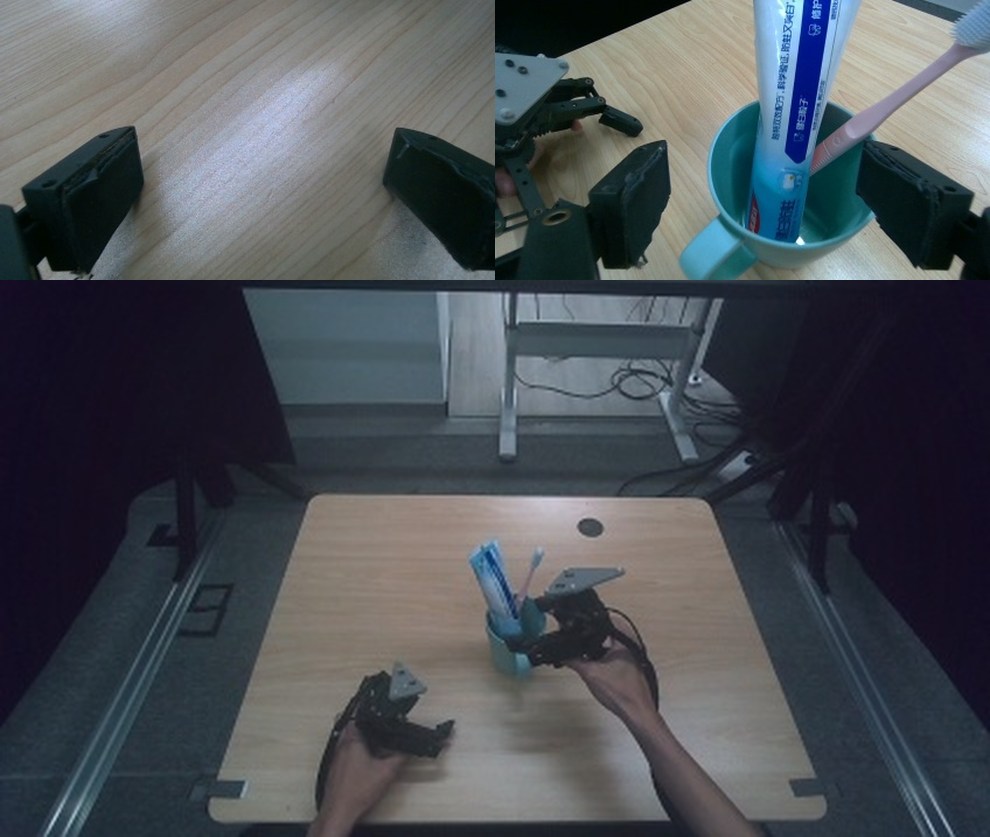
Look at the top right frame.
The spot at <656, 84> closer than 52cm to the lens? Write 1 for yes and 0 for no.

1

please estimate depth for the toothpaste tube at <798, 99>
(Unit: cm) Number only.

11.4

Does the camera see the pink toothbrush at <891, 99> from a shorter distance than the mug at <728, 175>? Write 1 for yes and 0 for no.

1

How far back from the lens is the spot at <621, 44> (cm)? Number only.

38.7

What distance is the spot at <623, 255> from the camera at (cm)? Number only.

6.6

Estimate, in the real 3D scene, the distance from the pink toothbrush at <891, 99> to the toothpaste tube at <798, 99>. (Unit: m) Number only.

0.042

